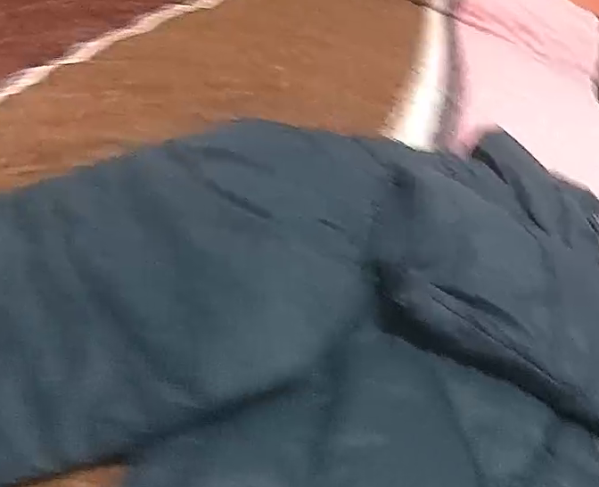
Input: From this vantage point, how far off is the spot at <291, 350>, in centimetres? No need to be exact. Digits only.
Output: 21
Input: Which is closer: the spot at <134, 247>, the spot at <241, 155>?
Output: spot at <134, 247>
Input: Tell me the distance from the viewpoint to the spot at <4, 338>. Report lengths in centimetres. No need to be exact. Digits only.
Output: 20
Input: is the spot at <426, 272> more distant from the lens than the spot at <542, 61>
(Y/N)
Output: N
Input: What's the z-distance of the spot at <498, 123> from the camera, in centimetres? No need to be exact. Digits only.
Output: 62
